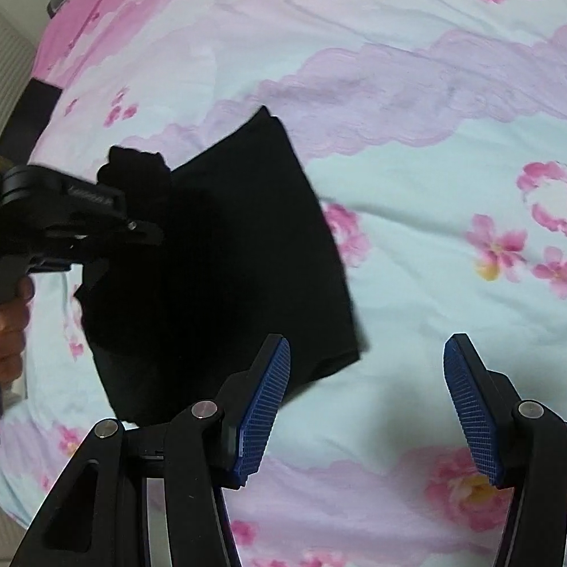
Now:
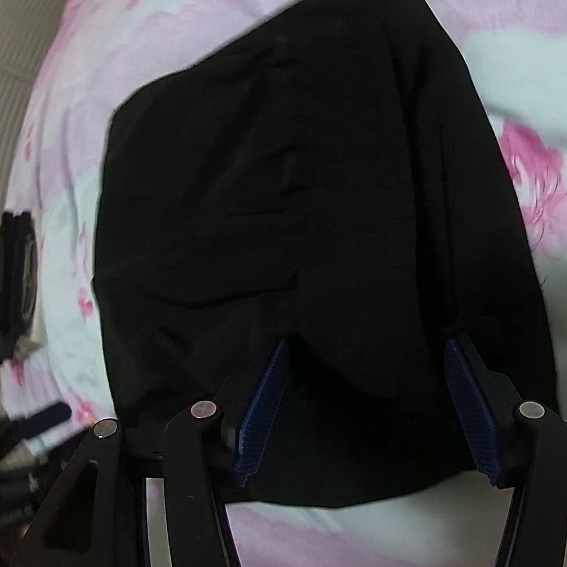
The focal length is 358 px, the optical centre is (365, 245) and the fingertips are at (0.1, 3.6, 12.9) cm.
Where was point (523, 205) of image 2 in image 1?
[338, 244]
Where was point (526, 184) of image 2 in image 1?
[339, 233]
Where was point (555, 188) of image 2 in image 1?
[355, 232]
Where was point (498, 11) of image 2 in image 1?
[326, 145]
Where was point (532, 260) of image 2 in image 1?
[344, 271]
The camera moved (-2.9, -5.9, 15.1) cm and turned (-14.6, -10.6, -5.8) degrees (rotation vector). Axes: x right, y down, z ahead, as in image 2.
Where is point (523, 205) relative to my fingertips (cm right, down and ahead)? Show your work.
Match in image 1: (338, 244)
Lens distortion: too large to triangulate
Depth by eye ≈ 13.5 cm
Right of the camera ≈ 6.4 cm
Down from the camera ≈ -1.6 cm
From the fingertips = (right, down, depth) - fingertips = (6.4, -1.6, 13.5) - (0.1, 3.6, 12.9) = (6.3, -5.2, 0.6) cm
Is that point where the fingertips would close? no
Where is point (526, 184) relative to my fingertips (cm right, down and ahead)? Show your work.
Match in image 1: (339, 233)
Lens distortion: too large to triangulate
Depth by eye ≈ 13.5 cm
Right of the camera ≈ 6.6 cm
Down from the camera ≈ -2.5 cm
From the fingertips = (right, down, depth) - fingertips = (6.6, -2.5, 13.5) - (0.1, 3.6, 12.9) = (6.5, -6.1, 0.6) cm
Is that point where the fingertips would close? no
